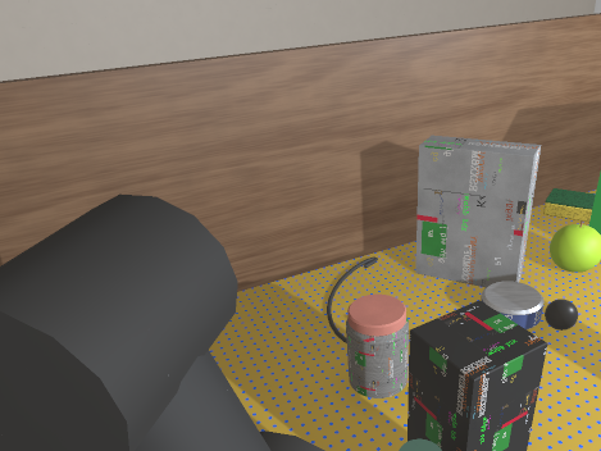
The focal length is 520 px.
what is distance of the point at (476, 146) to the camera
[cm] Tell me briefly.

73.5cm.

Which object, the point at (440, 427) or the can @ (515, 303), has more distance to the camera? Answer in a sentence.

The can @ (515, 303), it's more distant.

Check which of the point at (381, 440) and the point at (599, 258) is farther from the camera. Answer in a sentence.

My answer is the point at (599, 258).

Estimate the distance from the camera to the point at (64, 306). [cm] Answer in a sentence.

It's 20.9cm away.

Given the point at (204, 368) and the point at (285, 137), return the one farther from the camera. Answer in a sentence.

I think the point at (285, 137).

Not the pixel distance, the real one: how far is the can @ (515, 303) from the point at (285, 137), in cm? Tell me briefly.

Estimated: 43.1cm.

